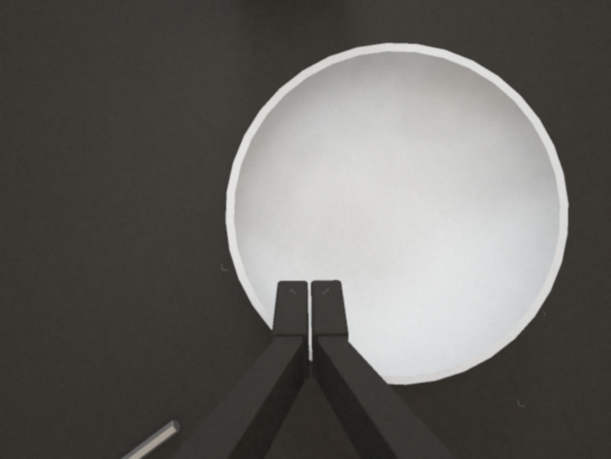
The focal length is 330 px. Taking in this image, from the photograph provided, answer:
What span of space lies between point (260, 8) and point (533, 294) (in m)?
0.178

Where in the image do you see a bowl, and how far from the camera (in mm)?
[402, 205], 157 mm

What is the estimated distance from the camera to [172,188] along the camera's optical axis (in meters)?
0.163

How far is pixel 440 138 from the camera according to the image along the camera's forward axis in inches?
5.98

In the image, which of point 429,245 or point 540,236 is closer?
point 540,236

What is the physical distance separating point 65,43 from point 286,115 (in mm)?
125

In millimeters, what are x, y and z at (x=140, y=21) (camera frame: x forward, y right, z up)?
(165, -83, 104)

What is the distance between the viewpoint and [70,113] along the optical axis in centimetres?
16.5

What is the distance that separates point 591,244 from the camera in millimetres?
160

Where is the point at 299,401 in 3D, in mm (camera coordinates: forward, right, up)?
(160, -3, -84)

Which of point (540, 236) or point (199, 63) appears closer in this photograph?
point (540, 236)

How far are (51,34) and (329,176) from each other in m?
0.157

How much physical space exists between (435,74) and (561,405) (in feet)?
0.543

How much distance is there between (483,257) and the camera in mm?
148

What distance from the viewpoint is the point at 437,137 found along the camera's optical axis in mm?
152

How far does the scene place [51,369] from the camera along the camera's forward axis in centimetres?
16.2

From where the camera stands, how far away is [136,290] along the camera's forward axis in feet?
0.533
